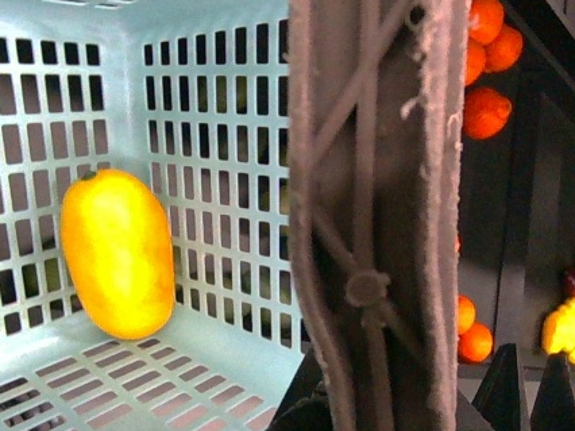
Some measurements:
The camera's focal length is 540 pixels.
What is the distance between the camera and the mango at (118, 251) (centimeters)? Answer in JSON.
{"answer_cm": 30.6}
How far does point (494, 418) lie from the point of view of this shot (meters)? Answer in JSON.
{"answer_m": 0.310}
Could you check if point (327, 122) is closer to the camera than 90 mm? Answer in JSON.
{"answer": true}
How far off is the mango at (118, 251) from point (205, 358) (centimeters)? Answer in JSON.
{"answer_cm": 8.4}
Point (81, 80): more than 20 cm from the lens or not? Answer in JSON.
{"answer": true}
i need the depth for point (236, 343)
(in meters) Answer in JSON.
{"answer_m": 0.331}
